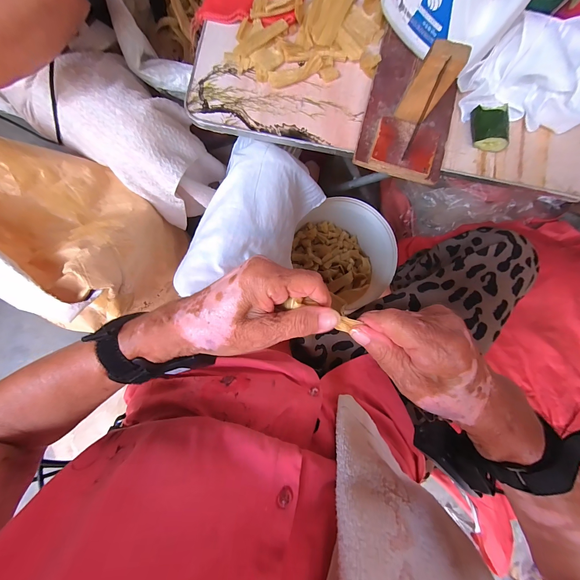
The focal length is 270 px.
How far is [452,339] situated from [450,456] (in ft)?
0.41

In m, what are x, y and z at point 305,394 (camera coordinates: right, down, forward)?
(0.017, 0.112, 0.285)

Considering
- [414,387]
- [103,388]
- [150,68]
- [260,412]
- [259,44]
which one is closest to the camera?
[414,387]

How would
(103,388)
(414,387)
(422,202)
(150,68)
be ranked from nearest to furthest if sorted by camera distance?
(414,387)
(103,388)
(150,68)
(422,202)

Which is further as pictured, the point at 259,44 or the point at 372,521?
the point at 259,44

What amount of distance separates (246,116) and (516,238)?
41.1 centimetres

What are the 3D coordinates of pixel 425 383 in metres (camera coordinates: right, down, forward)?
(0.093, 0.064, 0.182)

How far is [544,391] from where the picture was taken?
59.4cm

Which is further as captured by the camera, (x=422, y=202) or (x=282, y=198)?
(x=422, y=202)

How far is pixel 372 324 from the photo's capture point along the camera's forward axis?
19.3 centimetres

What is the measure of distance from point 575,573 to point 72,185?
0.73m

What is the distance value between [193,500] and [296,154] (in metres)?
0.88

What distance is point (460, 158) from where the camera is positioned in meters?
0.38

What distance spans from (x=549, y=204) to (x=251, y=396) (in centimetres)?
105.7

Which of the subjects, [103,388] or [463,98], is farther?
[463,98]

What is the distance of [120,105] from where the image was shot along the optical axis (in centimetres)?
39.4

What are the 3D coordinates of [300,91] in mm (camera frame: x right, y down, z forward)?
(15, -283, 381)

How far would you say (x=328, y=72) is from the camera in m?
0.38

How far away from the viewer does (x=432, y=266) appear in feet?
1.52

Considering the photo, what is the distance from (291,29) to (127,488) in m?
0.56

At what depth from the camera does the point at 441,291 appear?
15.10 inches

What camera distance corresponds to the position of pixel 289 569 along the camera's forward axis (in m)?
0.18

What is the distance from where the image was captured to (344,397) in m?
0.29
